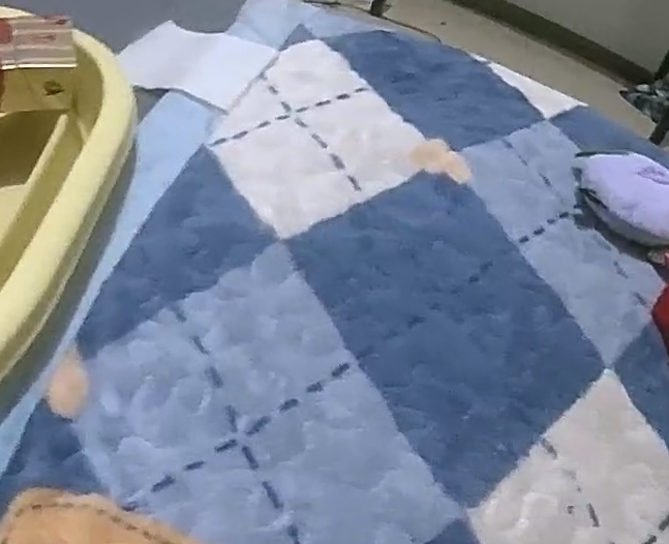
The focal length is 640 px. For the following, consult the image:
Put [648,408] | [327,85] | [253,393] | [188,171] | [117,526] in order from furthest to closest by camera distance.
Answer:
[327,85] → [188,171] → [648,408] → [253,393] → [117,526]

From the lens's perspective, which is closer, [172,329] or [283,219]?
[172,329]

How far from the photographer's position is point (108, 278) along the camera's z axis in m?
0.228

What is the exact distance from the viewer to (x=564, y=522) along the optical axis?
0.649 ft

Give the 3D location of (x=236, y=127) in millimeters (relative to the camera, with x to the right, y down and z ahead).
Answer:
(-47, -71, 300)

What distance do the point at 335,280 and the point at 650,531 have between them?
156mm

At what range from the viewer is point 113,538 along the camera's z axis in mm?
166

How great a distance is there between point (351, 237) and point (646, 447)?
149mm

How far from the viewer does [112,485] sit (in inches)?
6.97

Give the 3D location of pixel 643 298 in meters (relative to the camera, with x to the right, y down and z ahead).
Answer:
(0.149, 0.008, 0.282)

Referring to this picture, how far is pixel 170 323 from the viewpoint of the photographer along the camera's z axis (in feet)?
0.726

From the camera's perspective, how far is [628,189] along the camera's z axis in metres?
0.293

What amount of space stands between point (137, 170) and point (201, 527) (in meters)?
0.161

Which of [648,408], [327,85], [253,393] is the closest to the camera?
[253,393]

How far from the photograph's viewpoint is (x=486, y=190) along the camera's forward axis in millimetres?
306

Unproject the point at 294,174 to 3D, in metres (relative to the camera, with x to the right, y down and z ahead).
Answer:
(-0.018, -0.045, 0.287)

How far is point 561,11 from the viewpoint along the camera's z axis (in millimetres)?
1923

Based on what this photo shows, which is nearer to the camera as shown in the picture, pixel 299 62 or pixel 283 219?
pixel 283 219

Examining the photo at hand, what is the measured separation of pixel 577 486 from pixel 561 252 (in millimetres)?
119

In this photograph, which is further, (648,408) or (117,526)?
(648,408)

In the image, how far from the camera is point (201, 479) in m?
0.186

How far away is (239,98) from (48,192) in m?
0.124

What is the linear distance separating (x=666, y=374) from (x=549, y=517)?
3.95 inches
